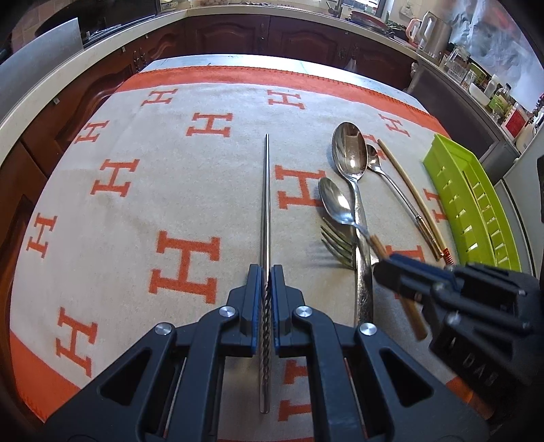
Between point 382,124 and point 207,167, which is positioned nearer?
point 207,167

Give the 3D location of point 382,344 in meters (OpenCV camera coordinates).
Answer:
(0.041, 0.047, 0.055)

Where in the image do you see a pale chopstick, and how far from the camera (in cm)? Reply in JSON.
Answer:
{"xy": [415, 192], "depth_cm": 18.2}

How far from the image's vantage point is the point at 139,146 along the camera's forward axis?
178 millimetres

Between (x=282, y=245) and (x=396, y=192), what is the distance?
0.13 m

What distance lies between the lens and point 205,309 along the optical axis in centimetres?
11.4

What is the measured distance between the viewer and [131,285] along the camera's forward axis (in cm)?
11.4

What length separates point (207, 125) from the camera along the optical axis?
200 mm

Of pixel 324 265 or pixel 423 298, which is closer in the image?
pixel 423 298

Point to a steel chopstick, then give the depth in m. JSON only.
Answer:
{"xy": [265, 210], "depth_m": 0.154}

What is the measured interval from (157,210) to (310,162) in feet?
0.46

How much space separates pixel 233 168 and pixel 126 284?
12.5 cm

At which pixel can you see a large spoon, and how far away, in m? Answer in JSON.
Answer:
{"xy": [350, 155], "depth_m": 0.179}

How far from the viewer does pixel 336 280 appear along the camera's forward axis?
0.13 m

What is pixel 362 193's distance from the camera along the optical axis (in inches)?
6.88

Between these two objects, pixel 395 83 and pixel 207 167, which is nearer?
pixel 207 167

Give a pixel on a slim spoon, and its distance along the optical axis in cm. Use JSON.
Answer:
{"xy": [373, 159], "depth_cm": 19.3}

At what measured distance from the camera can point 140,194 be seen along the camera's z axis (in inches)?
5.90

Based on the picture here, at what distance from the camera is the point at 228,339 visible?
0.07 meters

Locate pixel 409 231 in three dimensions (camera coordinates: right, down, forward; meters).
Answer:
(0.132, 0.017, 0.160)

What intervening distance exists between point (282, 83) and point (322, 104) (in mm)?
76
